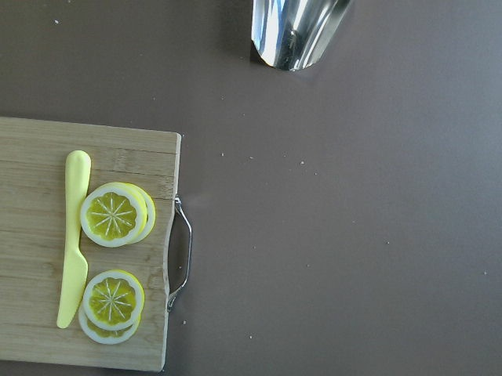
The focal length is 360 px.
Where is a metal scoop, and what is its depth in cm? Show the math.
Pixel: (295, 27)
Endpoints: (251, 35), (332, 35)
Span in pixels = 332 − 251 = 81 px
True span ≈ 7.7 cm
Distance = focal length × true span ÷ span in pixels = 360 × 7.7 ÷ 81 = 34.2 cm
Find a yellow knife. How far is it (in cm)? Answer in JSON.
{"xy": [74, 235], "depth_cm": 34.1}
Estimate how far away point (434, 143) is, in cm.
37.0
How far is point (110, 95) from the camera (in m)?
0.357
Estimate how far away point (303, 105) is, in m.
0.364
